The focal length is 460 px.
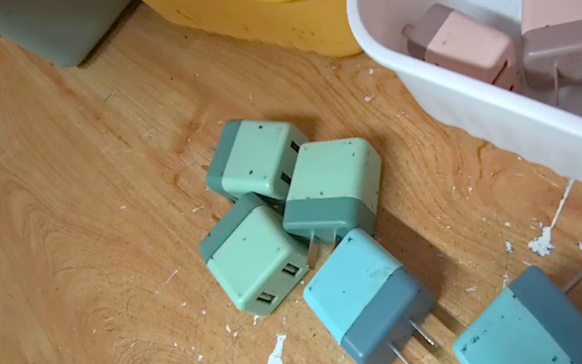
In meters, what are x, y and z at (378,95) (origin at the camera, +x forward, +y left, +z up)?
(0.270, -0.053, 0.047)

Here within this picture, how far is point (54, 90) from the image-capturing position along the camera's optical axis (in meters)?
0.47

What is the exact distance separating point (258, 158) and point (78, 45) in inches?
9.83

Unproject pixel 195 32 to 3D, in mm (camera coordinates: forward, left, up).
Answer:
(396, 65, 105)

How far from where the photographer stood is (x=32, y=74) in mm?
507

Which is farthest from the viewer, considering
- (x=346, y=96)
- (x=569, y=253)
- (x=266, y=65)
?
(x=266, y=65)

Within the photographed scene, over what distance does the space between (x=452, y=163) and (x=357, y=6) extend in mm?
82

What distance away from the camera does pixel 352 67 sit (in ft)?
0.95

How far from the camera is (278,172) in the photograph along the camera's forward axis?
25.7cm

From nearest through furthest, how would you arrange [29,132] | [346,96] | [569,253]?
[569,253] → [346,96] → [29,132]

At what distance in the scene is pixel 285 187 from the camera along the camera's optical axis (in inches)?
10.34

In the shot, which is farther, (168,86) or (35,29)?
(35,29)

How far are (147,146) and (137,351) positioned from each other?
0.14 meters

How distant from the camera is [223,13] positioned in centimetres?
30.7

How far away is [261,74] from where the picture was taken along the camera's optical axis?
0.33 metres

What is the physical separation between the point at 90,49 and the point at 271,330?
0.31 metres

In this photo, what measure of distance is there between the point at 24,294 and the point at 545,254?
348mm

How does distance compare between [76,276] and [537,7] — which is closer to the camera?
[537,7]

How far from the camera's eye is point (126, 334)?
1.001 feet

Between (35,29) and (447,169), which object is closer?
(447,169)

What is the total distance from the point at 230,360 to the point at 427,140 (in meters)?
0.15

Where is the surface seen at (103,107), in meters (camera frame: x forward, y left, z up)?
(0.421, 0.138, 0.052)

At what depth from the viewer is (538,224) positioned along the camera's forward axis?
18.8cm
